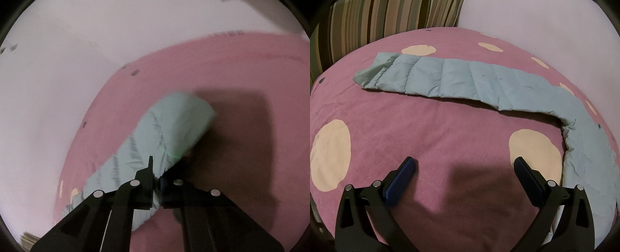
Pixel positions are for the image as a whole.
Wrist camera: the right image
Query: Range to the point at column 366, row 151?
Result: 9.0 centimetres
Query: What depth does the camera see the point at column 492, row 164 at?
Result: 11.6 centimetres
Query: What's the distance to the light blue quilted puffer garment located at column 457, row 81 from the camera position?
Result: 17.0 centimetres
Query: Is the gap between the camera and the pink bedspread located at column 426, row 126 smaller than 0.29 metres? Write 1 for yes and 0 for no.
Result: 1
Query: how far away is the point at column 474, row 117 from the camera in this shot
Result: 14.9 centimetres
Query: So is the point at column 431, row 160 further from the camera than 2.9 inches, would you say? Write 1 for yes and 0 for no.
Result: 1
